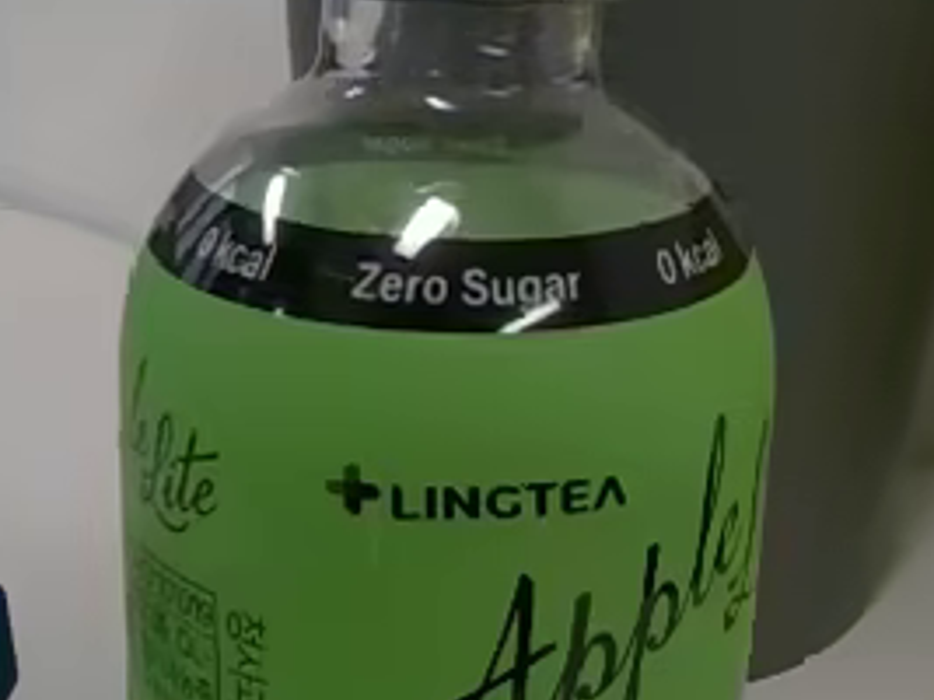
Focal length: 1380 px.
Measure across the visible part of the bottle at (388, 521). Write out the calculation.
Actual size ≈ 5.7 cm
Edges: (127, 521), (757, 521)
Size in the image = 757 - 127 = 630 px
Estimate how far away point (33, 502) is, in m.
0.412
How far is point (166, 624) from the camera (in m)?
0.120
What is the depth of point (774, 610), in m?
0.336
